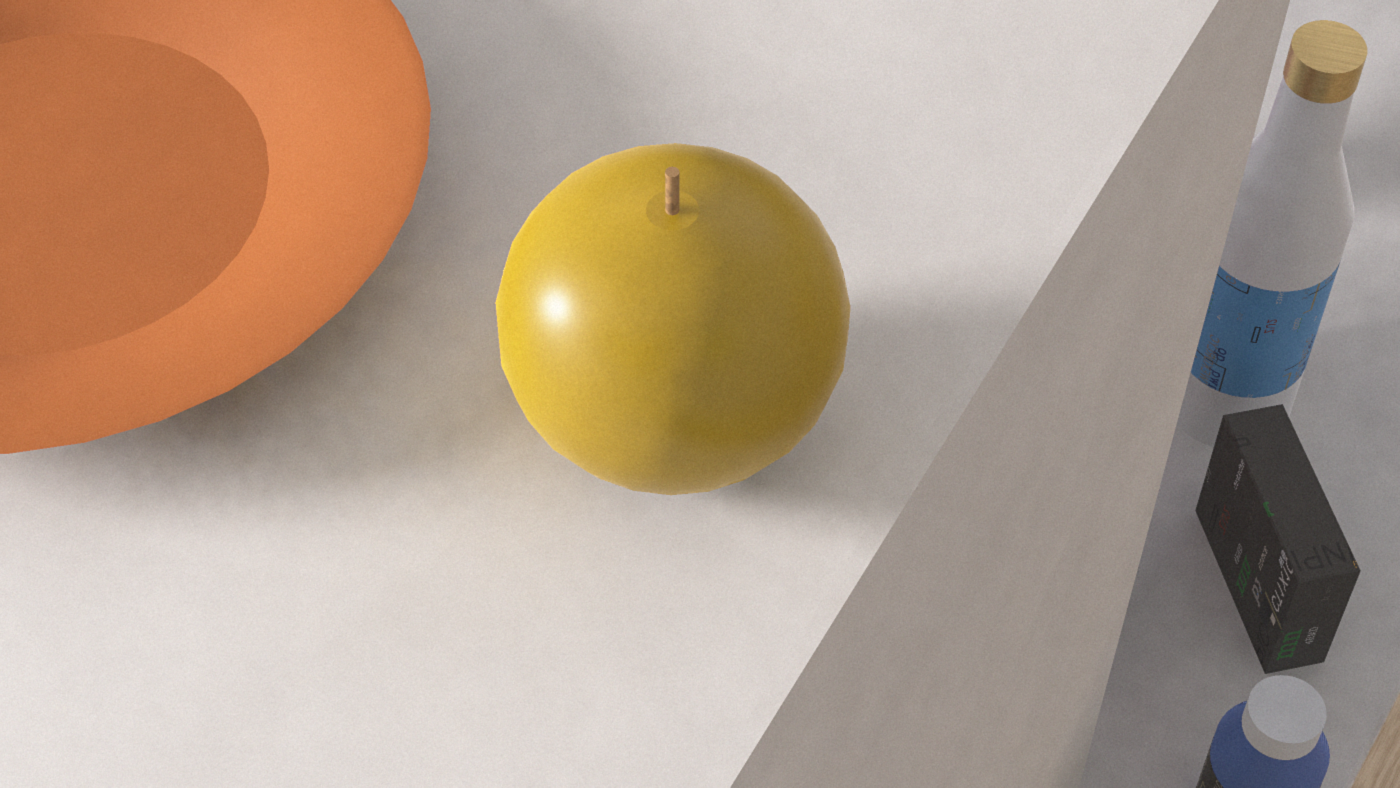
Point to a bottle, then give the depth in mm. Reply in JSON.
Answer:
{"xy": [1280, 238], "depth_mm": 1019}

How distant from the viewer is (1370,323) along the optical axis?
1179mm

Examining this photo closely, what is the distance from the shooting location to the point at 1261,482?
103.0 cm

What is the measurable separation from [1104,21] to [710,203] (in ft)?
0.51

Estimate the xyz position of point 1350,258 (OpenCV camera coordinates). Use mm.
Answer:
(322, -67, 1204)

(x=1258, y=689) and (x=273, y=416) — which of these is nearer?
(x=273, y=416)

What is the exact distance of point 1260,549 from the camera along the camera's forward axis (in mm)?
1037

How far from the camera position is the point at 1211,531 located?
109.4 cm

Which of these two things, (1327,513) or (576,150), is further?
(1327,513)

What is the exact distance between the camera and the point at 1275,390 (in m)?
1.10

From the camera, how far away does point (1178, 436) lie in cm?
113.7

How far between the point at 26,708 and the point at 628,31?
0.21 metres

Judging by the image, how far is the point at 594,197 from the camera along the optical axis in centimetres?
44.5

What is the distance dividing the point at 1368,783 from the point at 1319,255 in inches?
45.84

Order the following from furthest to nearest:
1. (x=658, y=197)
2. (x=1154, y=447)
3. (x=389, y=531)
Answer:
(x=1154, y=447) → (x=389, y=531) → (x=658, y=197)

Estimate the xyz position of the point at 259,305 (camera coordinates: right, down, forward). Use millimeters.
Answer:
(-89, -18, 490)

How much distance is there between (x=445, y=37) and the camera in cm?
55.4

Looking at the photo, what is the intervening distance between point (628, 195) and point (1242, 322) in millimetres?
668
